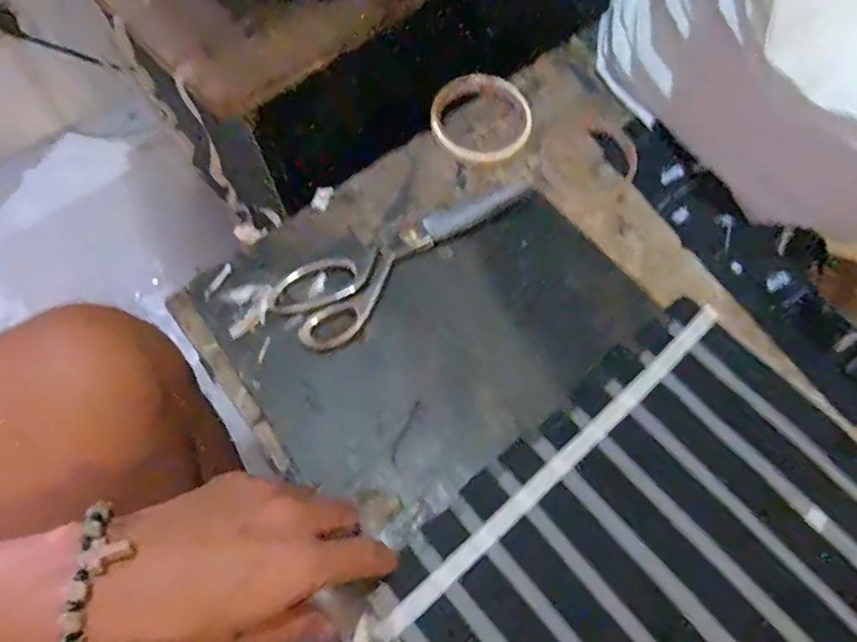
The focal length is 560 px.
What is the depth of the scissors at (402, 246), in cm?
45.8
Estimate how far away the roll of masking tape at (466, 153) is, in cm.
49.7
